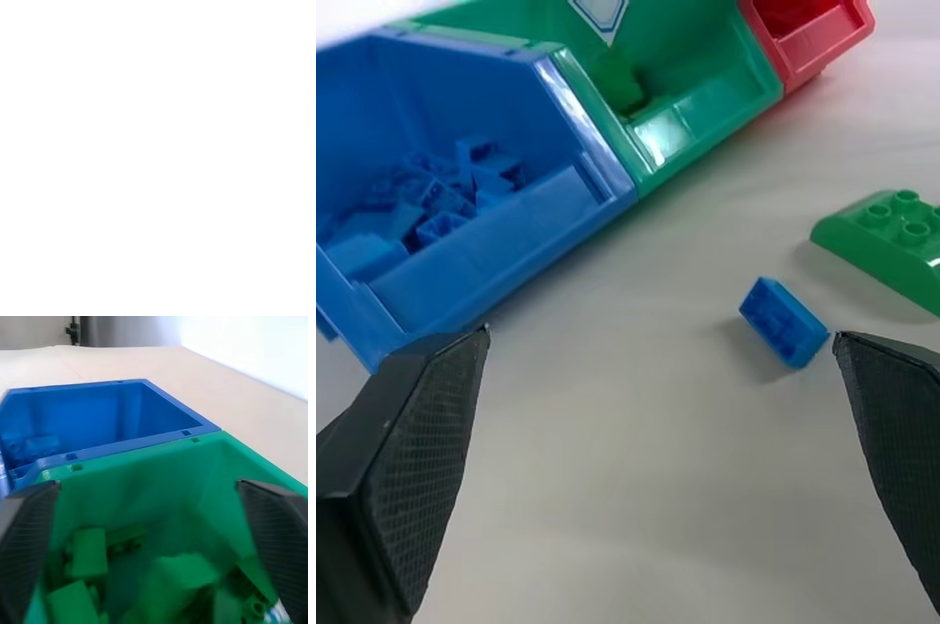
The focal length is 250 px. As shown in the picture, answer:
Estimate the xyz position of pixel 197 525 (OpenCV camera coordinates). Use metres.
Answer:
(0.037, 0.048, 0.223)

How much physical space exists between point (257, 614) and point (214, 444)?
0.372 ft

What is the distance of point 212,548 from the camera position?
20.7 cm

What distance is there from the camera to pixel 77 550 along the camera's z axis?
0.150 m

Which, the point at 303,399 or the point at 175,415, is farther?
the point at 303,399

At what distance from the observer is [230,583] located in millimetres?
183

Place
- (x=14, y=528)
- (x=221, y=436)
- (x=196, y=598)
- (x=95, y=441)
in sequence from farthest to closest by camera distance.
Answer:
1. (x=95, y=441)
2. (x=221, y=436)
3. (x=196, y=598)
4. (x=14, y=528)

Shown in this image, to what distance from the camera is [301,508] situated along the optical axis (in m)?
0.073

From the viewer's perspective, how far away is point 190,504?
0.224 metres

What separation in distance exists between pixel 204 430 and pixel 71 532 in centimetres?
12.4

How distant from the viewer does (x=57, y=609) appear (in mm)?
119

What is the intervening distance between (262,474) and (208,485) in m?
0.050

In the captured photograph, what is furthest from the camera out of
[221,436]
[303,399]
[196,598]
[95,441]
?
[303,399]

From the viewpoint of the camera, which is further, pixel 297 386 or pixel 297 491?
pixel 297 386

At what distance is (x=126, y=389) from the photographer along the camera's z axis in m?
0.262

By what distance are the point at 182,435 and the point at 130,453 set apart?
48 mm

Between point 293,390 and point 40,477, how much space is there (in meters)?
0.612

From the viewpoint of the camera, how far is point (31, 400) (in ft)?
0.699

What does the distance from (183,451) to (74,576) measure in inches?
4.13

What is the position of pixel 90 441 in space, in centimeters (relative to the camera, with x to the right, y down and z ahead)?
(-7.0, -3.1, 27.3)

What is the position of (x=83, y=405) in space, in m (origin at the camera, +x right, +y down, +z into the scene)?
(-0.070, -0.064, 0.246)

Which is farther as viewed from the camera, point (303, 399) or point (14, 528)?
point (303, 399)

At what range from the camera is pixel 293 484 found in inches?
6.58
